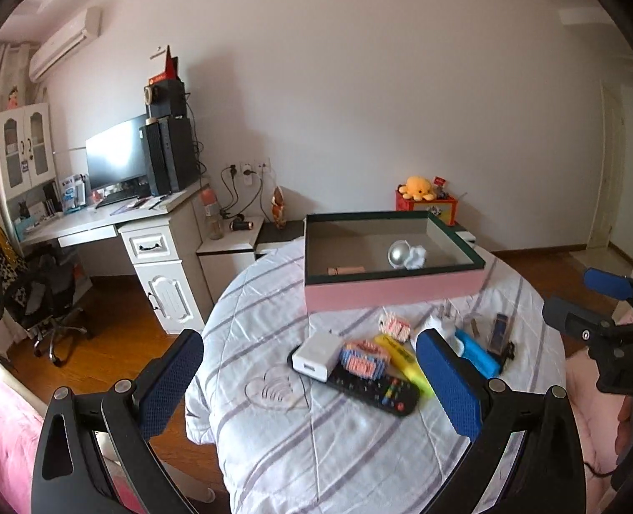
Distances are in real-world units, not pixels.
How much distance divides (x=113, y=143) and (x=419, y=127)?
1.80 metres

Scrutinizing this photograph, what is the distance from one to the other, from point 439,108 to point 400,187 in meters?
0.58

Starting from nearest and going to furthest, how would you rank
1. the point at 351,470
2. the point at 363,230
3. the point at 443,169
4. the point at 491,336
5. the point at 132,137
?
the point at 351,470
the point at 491,336
the point at 363,230
the point at 132,137
the point at 443,169

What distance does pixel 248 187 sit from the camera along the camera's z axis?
139.2cm

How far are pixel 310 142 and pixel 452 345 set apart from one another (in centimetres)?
129.0

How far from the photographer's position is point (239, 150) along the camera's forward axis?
1294 millimetres

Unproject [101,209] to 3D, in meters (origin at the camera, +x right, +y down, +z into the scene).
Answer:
(-1.226, -0.273, 1.068)

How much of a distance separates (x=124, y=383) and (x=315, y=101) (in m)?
1.44

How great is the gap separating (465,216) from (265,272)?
63.26 inches

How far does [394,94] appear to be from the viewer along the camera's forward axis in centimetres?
118.8

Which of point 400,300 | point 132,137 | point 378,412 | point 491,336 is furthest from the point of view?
point 132,137

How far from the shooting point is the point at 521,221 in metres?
1.58

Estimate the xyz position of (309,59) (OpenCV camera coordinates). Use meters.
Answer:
(-0.026, -1.059, 1.079)

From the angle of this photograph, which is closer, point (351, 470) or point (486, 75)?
point (351, 470)

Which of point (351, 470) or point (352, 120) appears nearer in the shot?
point (351, 470)

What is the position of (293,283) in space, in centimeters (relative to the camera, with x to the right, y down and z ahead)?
(-3.7, 4.3, 41.4)

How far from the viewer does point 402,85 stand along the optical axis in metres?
1.16

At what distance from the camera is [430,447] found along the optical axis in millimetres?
167

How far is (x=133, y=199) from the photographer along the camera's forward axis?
1.08 metres

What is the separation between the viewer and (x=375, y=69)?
1.12 metres

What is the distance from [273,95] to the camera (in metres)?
1.16

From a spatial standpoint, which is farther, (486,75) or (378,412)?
(486,75)

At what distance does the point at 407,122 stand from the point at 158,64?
1383mm
